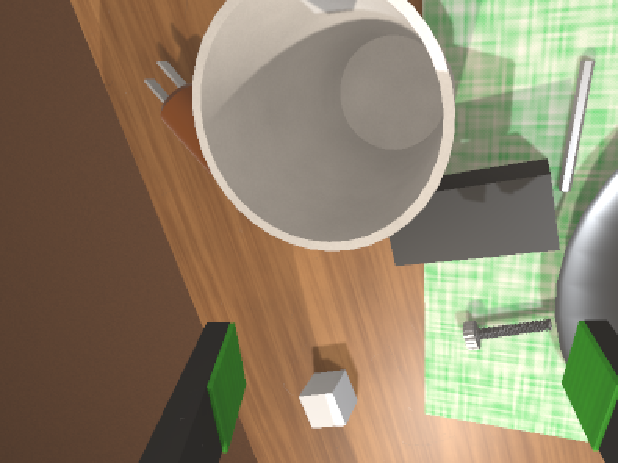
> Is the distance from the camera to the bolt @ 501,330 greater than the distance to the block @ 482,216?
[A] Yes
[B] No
A
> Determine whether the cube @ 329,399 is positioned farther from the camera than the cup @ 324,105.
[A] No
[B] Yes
B
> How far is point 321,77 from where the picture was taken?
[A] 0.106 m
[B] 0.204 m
B
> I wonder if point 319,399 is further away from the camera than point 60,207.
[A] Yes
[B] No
B
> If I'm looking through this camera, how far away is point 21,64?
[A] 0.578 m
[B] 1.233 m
B
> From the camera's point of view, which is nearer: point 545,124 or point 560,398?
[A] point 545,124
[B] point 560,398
A
